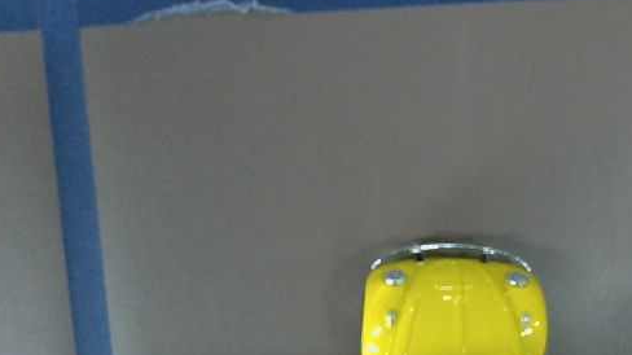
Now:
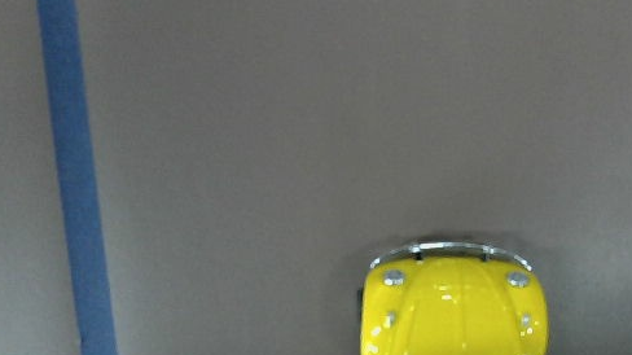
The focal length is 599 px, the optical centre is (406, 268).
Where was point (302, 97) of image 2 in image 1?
[311, 248]
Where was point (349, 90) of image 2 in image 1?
[356, 240]
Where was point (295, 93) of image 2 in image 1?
[305, 244]
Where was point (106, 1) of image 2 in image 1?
[122, 158]
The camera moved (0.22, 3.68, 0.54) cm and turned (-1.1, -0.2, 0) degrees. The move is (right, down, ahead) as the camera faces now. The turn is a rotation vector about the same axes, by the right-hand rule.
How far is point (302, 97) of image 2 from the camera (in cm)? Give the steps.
Same point in image 1: (311, 248)
Lens distortion: small
Corrected for the turn = (311, 248) rotated by (1.1, 0.2, 0) degrees = (313, 236)
Shift in y = 236 - 97 = 139 px
Pixels from centre = 236 - 268 = -32 px
Depth = (focal length * move down - pixels from centre * move ahead) / shift = (599 * 3.68 - (-32) * 0.54) / 139 = (2204.32 - (-17.28)) / 139 = 2221.6 / 139 = 16.0 cm
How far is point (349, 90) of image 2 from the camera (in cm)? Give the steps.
Same point in image 1: (356, 240)
Lens distortion: small
Corrected for the turn = (356, 240) rotated by (1.1, 0.2, 0) degrees = (358, 228)
Shift in y = 228 - 90 = 138 px
Pixels from centre = 228 - 268 = -40 px
Depth = (focal length * move down - pixels from centre * move ahead) / shift = (599 * 3.68 - (-40) * 0.54) / 138 = (2204.32 - (-21.6)) / 138 = 2225.92 / 138 = 16.1 cm
